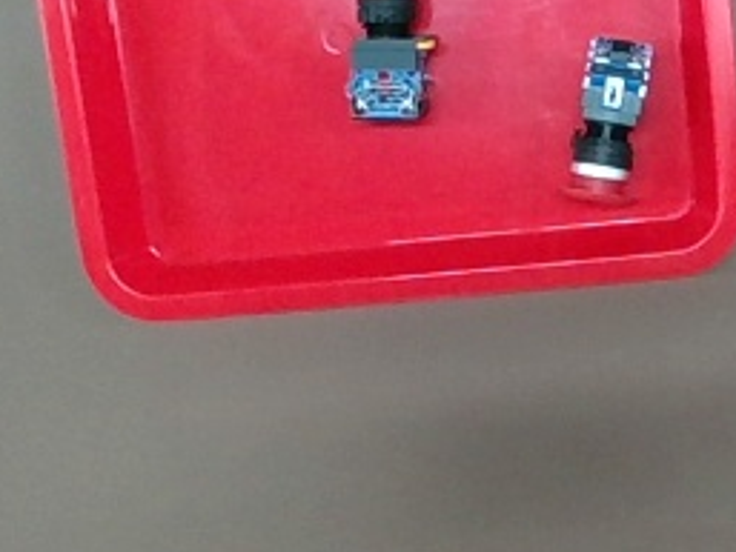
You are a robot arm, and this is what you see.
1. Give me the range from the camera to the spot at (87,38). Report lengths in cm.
57.9 cm.
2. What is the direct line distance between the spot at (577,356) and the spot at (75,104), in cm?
28.0 cm.
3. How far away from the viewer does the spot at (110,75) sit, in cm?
58.9 cm.
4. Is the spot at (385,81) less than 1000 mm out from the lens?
Yep.
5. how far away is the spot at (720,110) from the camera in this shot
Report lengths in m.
0.510 m.
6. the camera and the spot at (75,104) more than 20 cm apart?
Yep.
